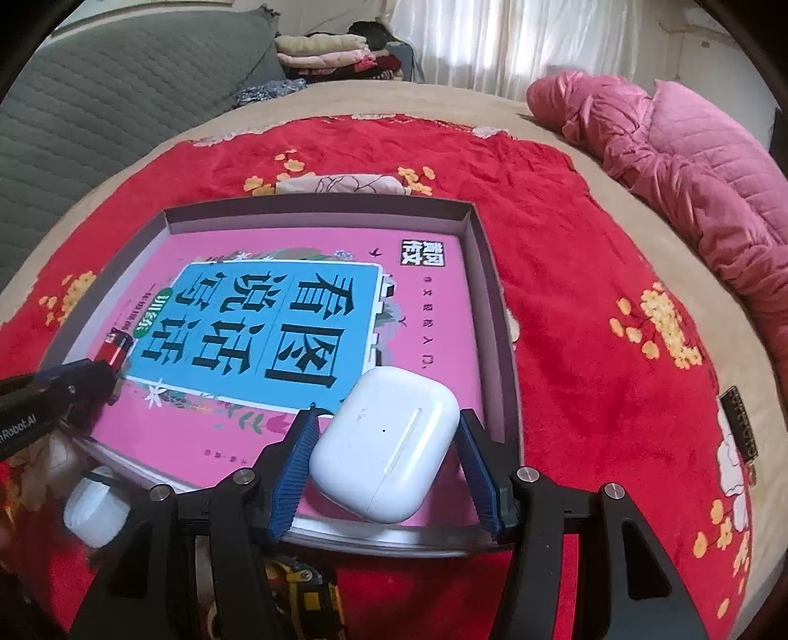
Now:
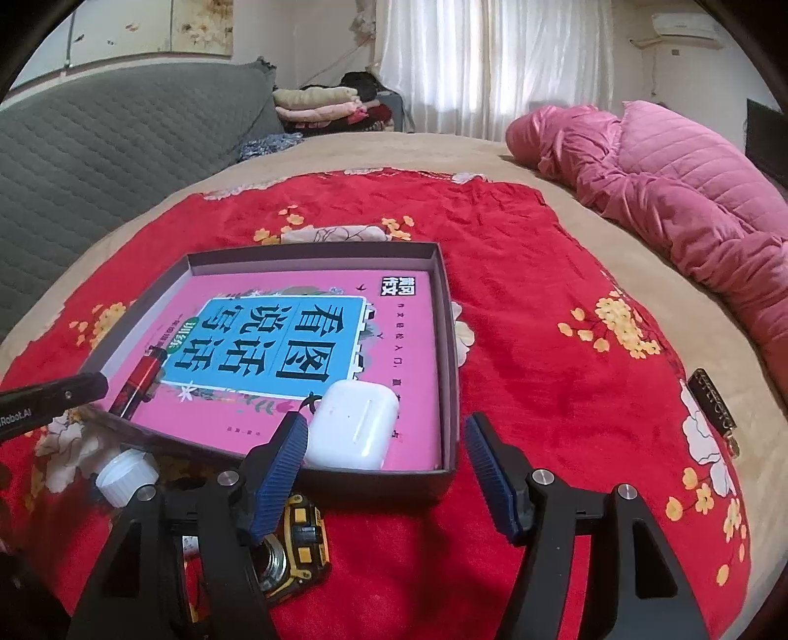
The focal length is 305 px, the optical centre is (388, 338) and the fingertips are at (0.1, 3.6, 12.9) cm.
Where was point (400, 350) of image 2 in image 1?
[429, 343]
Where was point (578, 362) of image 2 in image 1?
[629, 370]
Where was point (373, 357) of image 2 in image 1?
[395, 353]
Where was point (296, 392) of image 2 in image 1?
[293, 402]
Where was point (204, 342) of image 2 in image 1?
[176, 323]
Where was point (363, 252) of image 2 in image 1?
[377, 206]
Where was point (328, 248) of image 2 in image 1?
[334, 200]
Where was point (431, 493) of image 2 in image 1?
[469, 549]
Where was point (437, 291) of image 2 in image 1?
[473, 262]
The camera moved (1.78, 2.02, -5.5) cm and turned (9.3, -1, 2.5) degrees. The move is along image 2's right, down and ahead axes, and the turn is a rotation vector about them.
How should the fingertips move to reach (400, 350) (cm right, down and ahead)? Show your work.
In image 1: (429, 343)
Lens distortion: small
Corrected for the turn = (429, 343) rotated by (-9.3, 1, -2.5) degrees = (436, 391)
Shift in y = 391 - 350 = 41 px
Pixels from centre = 391 - 338 = 53 px
Depth = (focal length * move down - pixels from centre * move ahead) / shift = (305 * 2.02 - 53 * (-5.5)) / 41 = (616.1 - (-291.5)) / 41 = 907.6 / 41 = 22.1 cm
Right of the camera = (x - centre x) * depth / focal length = (400 - 388) * 22.1 / 305 = 0.9 cm
Down from the camera = (y - centre y) * depth / focal length = (350 - 338) * 22.1 / 305 = 0.9 cm
Offset = (right, down, depth) - fingertips = (0.9, 0.9, 22.1) - (0.1, 3.6, 12.9) = (0.8, -2.7, 9.2) cm
If I closed now, would that point be between the fingertips? no
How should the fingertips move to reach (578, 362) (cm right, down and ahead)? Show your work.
In image 1: (629, 370)
Lens distortion: too large to triangulate
Estimated depth ~ 20.5 cm
Right of the camera ~ 14.9 cm
Down from the camera ~ 1.9 cm
Offset = (right, down, depth) - fingertips = (14.9, 1.9, 20.5) - (0.1, 3.6, 12.9) = (14.8, -1.7, 7.6) cm
If I closed now, would that point be between the fingertips? no
